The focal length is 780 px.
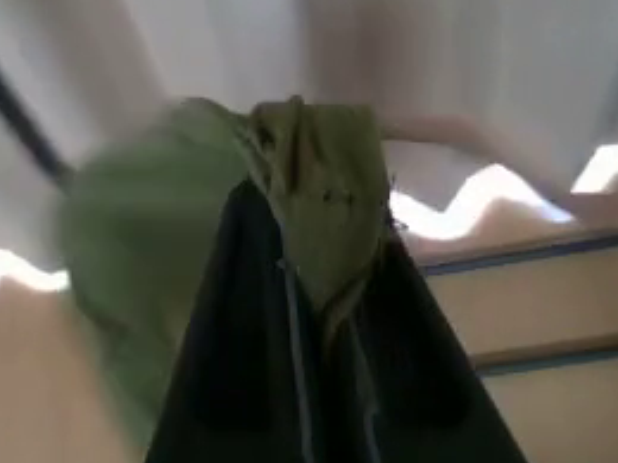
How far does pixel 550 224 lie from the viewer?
122.2 centimetres

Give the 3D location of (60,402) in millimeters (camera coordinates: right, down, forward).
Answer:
(-393, 270, 1198)

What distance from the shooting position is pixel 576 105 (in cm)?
100.9

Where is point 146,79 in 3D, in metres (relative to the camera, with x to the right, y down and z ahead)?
(-0.201, -0.187, 0.940)

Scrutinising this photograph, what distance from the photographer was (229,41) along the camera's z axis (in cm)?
79.9

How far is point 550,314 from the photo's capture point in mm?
1163

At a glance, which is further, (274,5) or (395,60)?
(395,60)

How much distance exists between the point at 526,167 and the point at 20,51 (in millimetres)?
739

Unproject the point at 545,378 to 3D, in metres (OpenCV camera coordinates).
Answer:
(0.327, 0.206, 1.122)

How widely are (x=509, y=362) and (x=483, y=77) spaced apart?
0.412m

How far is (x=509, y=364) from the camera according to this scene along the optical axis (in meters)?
1.135

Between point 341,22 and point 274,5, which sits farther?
point 341,22

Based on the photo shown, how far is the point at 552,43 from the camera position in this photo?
36.53 inches

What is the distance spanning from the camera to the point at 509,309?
1174mm

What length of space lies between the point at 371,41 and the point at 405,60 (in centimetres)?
4.4

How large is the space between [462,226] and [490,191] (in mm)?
72

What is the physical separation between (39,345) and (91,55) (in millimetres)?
587

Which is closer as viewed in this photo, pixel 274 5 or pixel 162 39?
pixel 274 5

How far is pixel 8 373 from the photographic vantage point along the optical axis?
1.230 meters

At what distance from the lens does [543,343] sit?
1146 mm

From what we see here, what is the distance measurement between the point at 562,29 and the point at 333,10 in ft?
0.871
